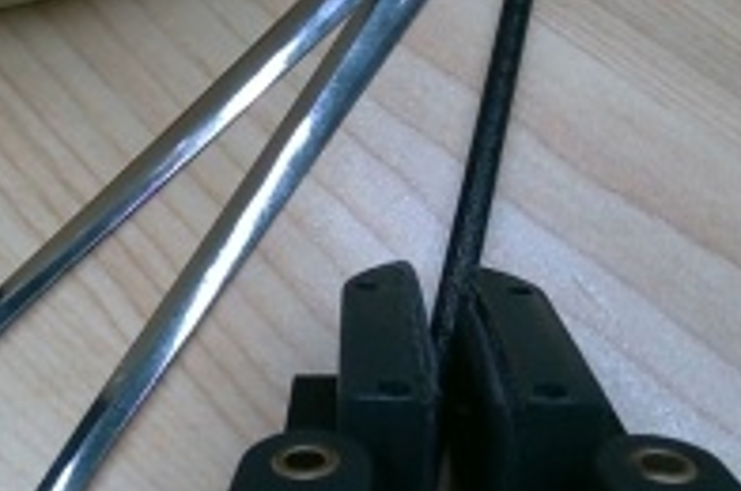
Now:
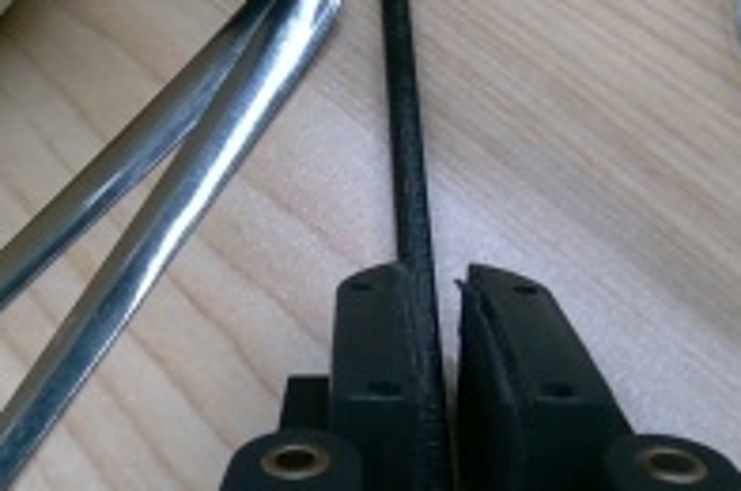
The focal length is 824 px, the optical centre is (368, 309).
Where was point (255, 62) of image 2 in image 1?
out of view
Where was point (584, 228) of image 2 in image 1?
[724, 89]
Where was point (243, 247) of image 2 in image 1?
[410, 106]
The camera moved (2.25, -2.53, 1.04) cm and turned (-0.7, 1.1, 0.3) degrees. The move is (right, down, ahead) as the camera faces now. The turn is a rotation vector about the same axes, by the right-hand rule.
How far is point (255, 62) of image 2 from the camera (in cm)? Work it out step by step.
In image 1: out of view, so can't triangulate
Depth by eye ≈ 13.4 cm
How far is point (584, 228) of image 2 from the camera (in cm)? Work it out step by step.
In image 1: (724, 89)
Lens distortion: small
With the camera's turn undone = (724, 89) rotated by (0.7, -1.1, -0.3) degrees = (705, 78)
Disparity in y = 78 - 228 = -150 px
Pixels from centre = 78 - 309 = -231 px
Depth = (focal length × move down - pixels from centre × move ahead) / disparity = (824 × (-2.53) - (-231) × 1.04) / (-150) = (-2084.72 - (-240.24)) / (-150) = -1844.48 / (-150) = 12.3 cm
